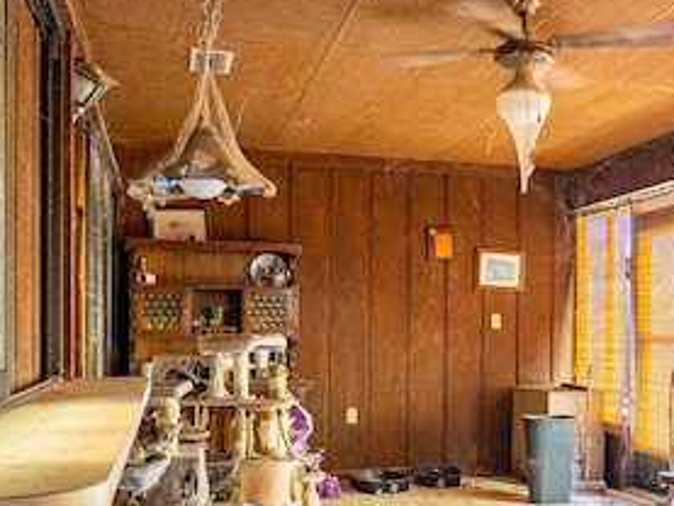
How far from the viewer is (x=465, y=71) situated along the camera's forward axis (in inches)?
180

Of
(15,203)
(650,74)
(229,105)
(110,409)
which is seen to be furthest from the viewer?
(229,105)

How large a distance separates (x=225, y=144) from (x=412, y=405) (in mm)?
3974

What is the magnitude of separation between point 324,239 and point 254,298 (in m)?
0.75

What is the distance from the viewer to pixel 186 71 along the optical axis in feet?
16.2

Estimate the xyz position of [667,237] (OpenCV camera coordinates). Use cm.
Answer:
(229, -12, 568)

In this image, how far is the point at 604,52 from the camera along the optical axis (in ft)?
13.5

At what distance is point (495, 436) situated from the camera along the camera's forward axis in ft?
22.8

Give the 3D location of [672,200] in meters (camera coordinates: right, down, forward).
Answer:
(2.31, -0.37, 5.64)

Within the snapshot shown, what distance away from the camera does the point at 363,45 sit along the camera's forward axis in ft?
14.0

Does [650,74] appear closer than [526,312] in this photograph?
Yes

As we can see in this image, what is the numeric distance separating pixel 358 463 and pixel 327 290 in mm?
1400

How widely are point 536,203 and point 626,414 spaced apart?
202 cm

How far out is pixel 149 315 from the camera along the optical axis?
254 inches

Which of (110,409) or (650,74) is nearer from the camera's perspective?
(110,409)

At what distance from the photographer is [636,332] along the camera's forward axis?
6016 mm

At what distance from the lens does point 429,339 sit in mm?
6975

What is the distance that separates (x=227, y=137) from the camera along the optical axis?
357 centimetres

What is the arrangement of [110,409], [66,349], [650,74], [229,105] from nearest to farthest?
1. [110,409]
2. [66,349]
3. [650,74]
4. [229,105]

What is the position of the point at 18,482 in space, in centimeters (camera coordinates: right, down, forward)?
(-32, 24, 92)

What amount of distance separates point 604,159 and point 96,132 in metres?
3.76

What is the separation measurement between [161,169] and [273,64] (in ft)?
4.94

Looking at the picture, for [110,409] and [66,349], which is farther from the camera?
[66,349]
